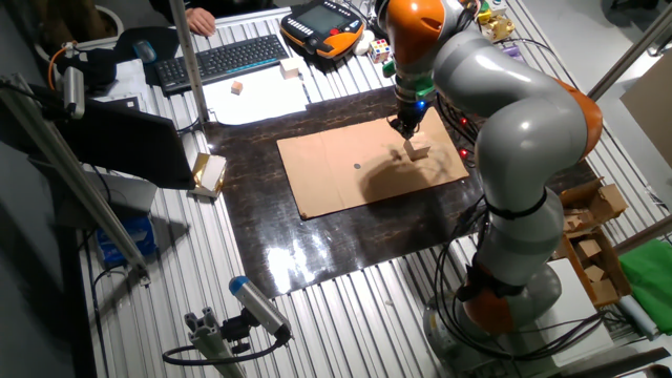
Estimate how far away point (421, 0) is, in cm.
97.5
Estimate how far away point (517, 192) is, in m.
0.79
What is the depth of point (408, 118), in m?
1.27
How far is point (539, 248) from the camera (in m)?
0.87
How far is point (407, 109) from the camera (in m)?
1.22
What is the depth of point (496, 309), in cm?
94.0
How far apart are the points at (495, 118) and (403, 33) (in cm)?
32.3
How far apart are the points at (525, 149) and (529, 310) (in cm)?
38.1
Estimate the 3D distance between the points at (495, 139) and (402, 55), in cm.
38.7
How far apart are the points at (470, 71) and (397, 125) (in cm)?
40.0
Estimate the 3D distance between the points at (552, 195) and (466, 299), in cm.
28.1
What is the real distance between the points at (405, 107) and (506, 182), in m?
0.50
